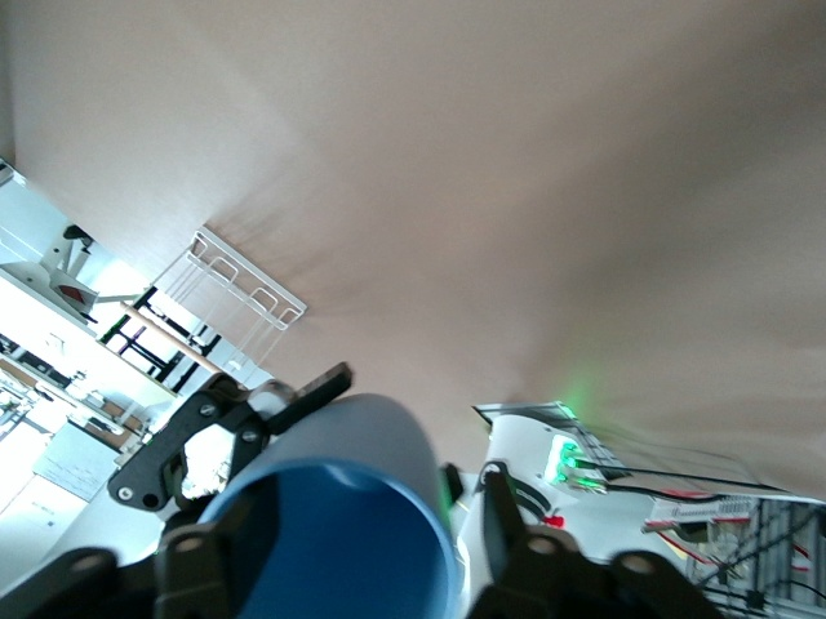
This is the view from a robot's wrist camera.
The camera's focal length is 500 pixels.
Is the gripper going to be short of the light-blue cup even after moving 4 cm in the direction it points?
no

What two moves in the plane at right angles to the fingers would put the TCP in line with the light-blue cup (centimetres)? Tell me briefly.
The move is 0.9 cm left and 3.3 cm down.

